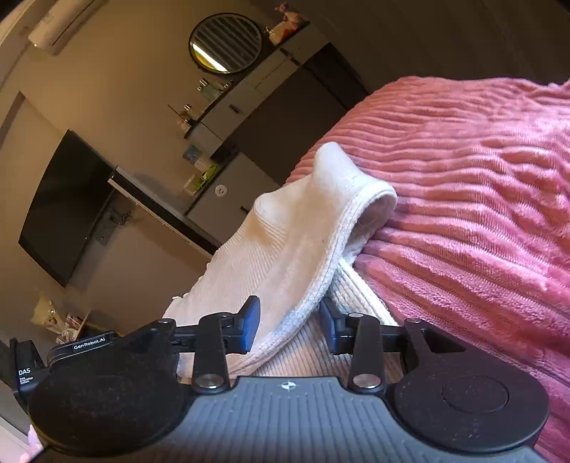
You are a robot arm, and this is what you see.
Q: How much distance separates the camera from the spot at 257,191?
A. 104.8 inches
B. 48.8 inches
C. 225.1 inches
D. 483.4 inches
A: B
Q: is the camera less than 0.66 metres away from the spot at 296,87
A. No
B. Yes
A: A
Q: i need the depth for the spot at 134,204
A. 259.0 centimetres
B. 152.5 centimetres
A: B
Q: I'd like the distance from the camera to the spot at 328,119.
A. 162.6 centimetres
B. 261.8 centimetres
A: A
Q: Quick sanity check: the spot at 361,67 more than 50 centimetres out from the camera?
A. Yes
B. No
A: A
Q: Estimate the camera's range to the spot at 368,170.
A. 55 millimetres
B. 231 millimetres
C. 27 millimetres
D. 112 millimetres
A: B
